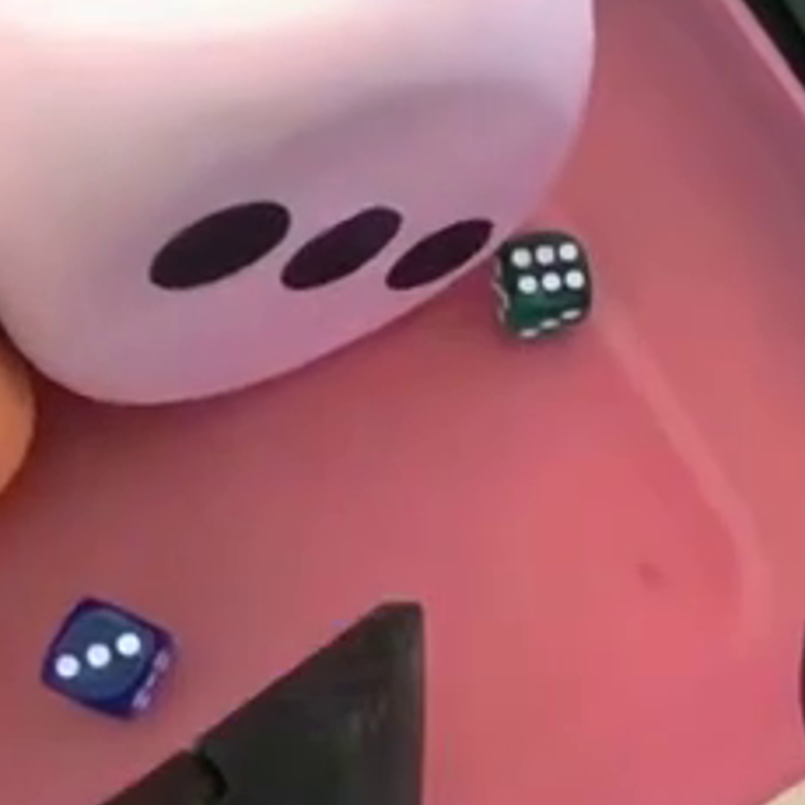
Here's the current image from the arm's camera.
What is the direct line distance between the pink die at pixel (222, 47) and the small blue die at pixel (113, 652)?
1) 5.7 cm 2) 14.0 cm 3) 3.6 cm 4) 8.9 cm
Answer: 4
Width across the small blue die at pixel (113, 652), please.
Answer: 1.6 cm
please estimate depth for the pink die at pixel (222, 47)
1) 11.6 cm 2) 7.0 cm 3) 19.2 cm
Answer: 1
